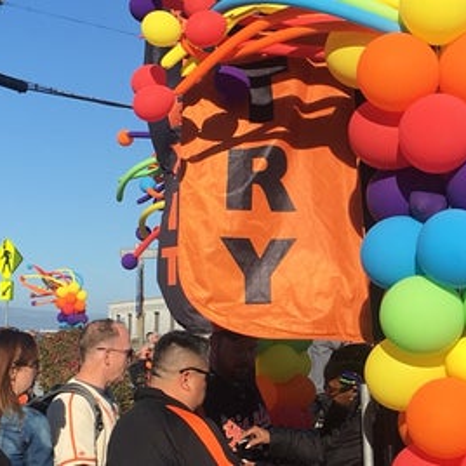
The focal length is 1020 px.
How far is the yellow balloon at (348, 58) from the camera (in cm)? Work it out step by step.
Opposite edges: (367, 32), (346, 86)
Actual size ≈ 25.2 cm
Apparent size = sqrt((367 - 346)^2 + (86 - 32)^2) = 58 px
Depth = focal length * actual size / apparent size = 1020 * 25.2 / 58 = 443.2 cm
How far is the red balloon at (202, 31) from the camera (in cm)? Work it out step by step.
Opposite edges: (183, 28), (227, 28)
Actual size ≈ 19.3 cm
Apparent size = 227 - 183 = 44 px
Depth = focal length * actual size / apparent size = 1020 * 19.3 / 44 = 447.4 cm
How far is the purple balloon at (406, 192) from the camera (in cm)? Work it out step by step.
Opposite edges: (363, 195), (445, 194)
Actual size ≈ 35.3 cm
Apparent size = sqrt((445 - 363)^2 + (195 - 194)^2) = 82 px
Depth = focal length * actual size / apparent size = 1020 * 35.3 / 82 = 439.1 cm
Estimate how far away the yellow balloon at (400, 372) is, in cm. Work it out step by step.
Opposite edges: (364, 374), (446, 374)
Actual size ≈ 34.4 cm
Apparent size = 446 - 364 = 82 px
Depth = focal length * actual size / apparent size = 1020 * 34.4 / 82 = 427.9 cm
